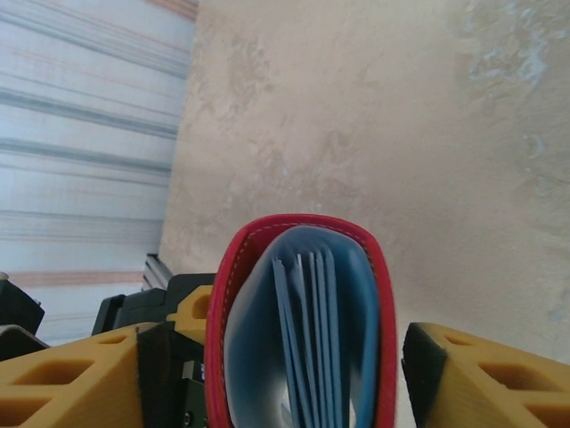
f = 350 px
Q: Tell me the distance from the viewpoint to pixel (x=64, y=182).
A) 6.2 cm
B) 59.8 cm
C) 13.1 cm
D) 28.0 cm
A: B
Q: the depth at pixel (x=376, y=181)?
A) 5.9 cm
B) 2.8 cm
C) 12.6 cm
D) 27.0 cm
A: D
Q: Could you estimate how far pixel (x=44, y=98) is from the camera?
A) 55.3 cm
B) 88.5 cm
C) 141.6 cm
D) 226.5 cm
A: A
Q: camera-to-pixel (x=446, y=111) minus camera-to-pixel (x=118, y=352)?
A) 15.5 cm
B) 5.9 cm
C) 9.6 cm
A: A
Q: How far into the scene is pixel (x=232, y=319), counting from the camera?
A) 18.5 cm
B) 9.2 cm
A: B
